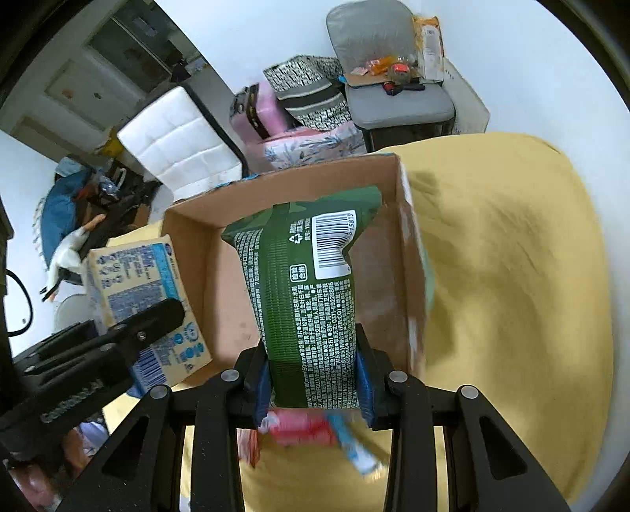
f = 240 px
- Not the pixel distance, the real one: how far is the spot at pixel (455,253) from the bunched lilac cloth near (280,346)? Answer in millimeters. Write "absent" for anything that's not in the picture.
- absent
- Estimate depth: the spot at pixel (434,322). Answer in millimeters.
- about 261 mm
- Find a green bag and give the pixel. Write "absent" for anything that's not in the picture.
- (305,295)
